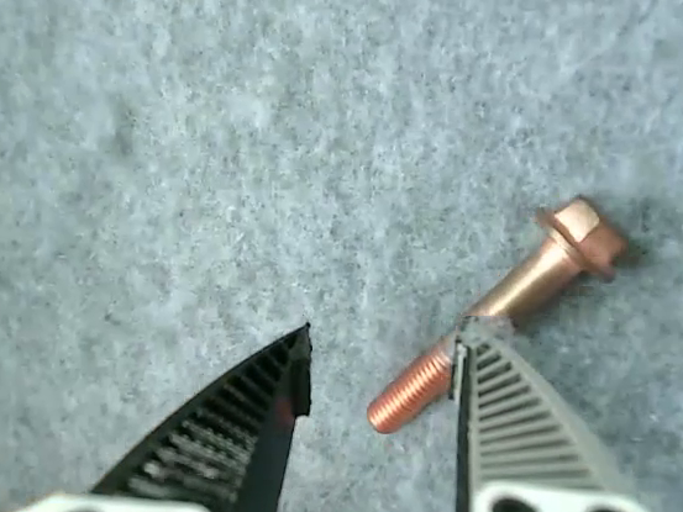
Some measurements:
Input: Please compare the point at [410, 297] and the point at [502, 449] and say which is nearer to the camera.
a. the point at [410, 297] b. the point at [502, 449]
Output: b
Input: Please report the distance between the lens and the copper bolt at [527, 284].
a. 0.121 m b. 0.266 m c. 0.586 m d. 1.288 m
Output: a
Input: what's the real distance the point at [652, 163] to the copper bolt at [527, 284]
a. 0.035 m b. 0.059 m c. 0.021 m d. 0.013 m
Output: a
